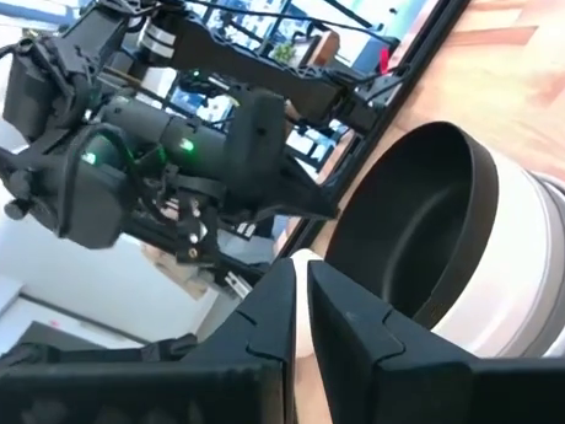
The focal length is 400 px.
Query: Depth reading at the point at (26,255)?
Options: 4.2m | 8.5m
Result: 4.2m
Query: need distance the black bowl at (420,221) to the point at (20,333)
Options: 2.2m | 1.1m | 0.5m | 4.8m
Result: 4.8m
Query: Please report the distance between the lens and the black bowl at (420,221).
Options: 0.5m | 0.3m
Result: 0.3m
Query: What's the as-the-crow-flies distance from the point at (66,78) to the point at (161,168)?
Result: 0.1m.
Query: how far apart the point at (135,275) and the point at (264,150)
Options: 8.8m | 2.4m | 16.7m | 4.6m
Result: 4.6m
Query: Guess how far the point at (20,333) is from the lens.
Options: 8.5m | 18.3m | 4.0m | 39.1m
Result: 4.0m
